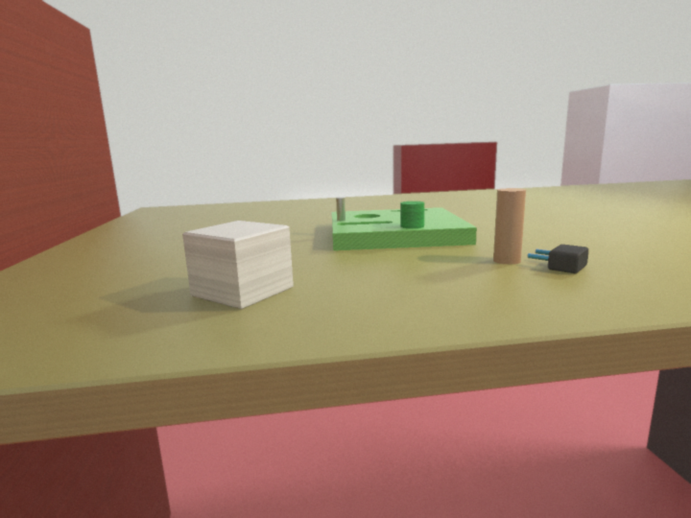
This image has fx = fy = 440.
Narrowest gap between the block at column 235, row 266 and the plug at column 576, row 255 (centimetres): 20.1 centimeters
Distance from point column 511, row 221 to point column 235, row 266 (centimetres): 23.3 centimeters
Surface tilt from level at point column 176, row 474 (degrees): 0°
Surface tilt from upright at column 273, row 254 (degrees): 0°
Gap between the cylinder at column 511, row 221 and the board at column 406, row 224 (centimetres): 5.4 centimeters
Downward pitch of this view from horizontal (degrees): 15°
